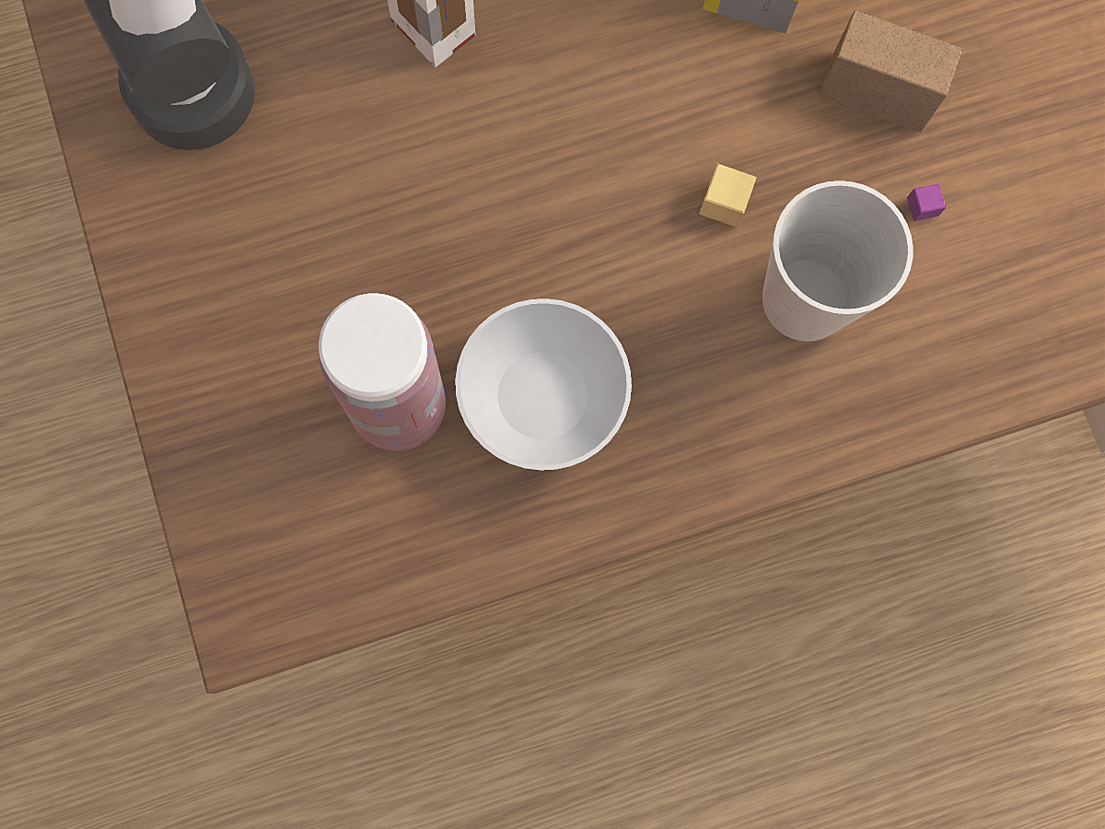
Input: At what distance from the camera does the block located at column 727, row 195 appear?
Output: About 839 millimeters.
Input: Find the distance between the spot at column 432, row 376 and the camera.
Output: About 721 millimeters.
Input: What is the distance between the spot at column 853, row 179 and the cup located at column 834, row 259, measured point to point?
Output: About 68 millimeters.
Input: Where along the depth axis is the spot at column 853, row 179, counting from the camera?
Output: About 872 millimeters.
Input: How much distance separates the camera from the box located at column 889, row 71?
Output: About 828 millimeters.
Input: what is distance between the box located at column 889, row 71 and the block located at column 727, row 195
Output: About 128 millimeters.
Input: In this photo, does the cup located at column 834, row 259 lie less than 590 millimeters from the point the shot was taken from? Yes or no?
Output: No.
